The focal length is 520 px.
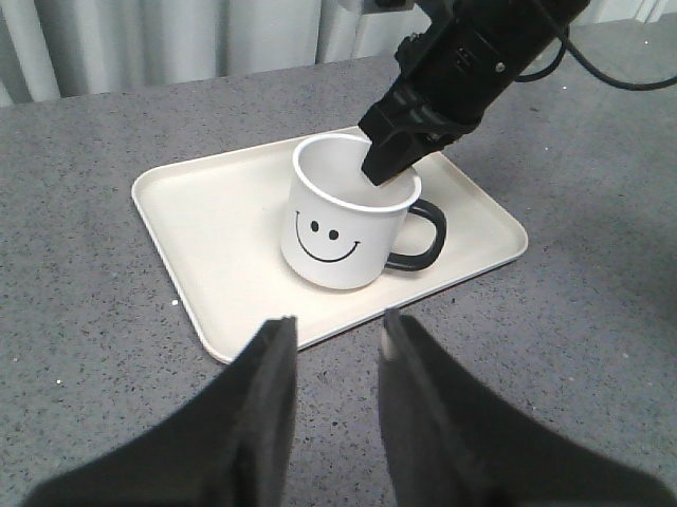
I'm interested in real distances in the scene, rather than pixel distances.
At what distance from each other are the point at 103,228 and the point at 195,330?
12.5cm

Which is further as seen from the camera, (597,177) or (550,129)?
(550,129)

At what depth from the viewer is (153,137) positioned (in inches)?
20.03

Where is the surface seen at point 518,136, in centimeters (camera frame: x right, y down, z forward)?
(21.3, -11.1, 61.9)

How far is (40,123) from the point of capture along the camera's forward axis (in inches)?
19.58

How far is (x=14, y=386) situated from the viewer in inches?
12.26

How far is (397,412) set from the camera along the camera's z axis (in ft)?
0.327

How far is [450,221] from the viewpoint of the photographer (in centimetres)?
48.2

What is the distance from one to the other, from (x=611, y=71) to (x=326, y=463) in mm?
760

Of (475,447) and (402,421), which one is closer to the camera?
(475,447)

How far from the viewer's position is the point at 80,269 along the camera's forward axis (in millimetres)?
380

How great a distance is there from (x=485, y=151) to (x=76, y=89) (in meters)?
0.451

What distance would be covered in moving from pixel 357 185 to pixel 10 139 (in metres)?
0.320

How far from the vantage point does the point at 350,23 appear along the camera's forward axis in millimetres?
668

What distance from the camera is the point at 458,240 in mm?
464

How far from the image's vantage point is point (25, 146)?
1.542 ft

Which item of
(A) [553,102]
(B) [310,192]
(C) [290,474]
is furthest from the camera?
(A) [553,102]

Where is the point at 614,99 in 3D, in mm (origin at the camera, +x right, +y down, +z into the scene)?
(384, -182, 731)

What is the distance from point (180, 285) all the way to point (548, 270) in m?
0.309

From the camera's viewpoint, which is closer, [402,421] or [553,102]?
[402,421]

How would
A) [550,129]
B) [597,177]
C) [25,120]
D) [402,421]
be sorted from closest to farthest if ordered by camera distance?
[402,421] < [25,120] < [597,177] < [550,129]

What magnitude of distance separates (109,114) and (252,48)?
0.197 meters

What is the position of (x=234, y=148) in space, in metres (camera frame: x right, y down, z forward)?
(-0.105, -0.082, 0.518)
